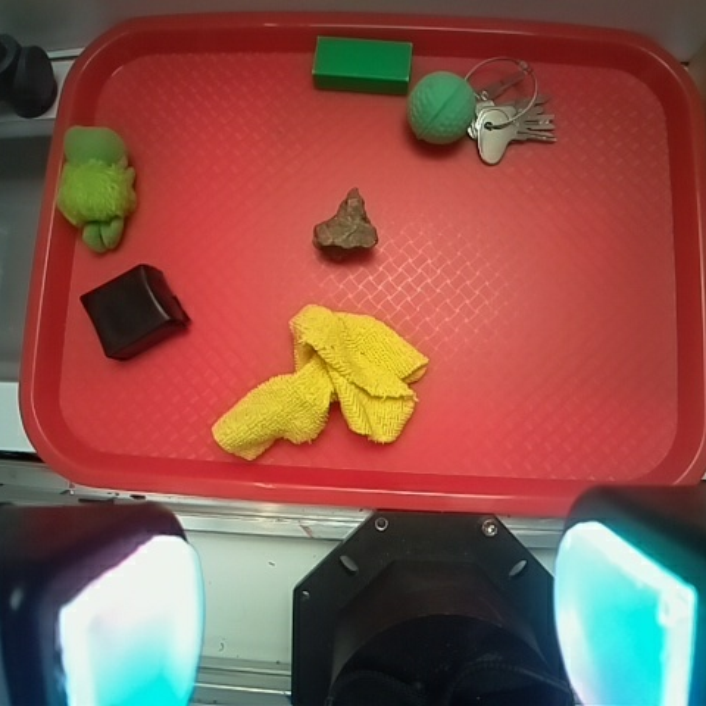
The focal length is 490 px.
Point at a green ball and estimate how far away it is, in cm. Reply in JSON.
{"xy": [441, 108], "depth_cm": 28.0}
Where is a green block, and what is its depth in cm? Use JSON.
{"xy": [362, 65], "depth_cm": 29.7}
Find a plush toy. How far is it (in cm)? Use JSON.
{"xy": [93, 187], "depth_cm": 27.9}
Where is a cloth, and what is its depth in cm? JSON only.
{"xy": [331, 383], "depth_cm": 26.0}
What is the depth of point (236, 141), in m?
0.31
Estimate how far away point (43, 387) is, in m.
0.29
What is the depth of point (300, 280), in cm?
29.7
